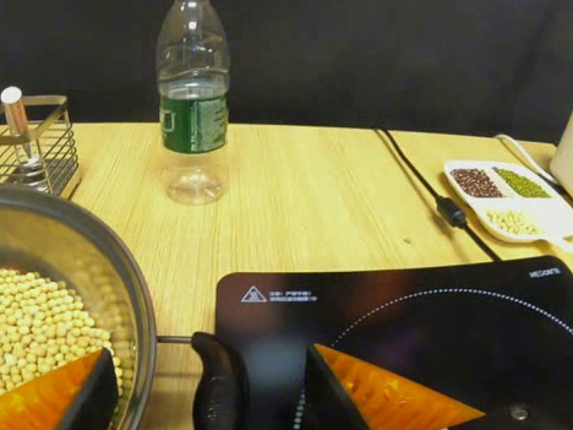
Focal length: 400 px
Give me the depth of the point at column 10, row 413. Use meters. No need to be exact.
Approximately 0.08 meters.
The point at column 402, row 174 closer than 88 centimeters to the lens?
yes
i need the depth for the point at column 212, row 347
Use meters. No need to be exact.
About 0.17 meters from the camera.
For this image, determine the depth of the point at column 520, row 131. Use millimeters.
Estimated at 759 millimeters.
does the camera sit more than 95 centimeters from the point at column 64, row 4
no
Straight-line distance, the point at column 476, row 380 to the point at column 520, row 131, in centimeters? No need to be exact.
Close to 79 centimeters.
